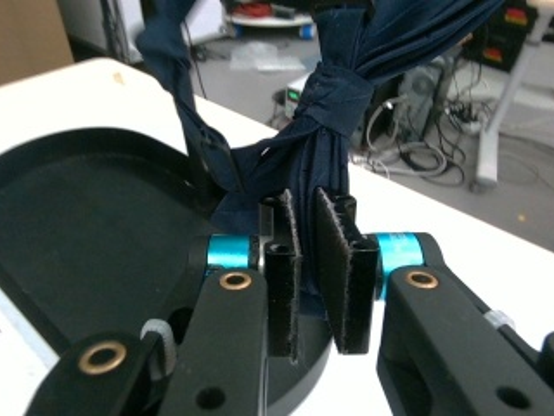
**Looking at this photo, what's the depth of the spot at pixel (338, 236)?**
Estimated at 8.5 centimetres.

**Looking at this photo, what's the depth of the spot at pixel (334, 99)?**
Estimated at 9.5 centimetres.

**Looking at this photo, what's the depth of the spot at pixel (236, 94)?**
Estimated at 211.7 centimetres.

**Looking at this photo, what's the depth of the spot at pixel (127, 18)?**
Estimated at 120.3 centimetres.

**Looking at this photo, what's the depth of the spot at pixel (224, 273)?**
Estimated at 7.1 centimetres.

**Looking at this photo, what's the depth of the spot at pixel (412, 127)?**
Estimated at 162.7 centimetres.

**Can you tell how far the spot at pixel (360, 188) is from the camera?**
Roughly 35.1 centimetres from the viewpoint.

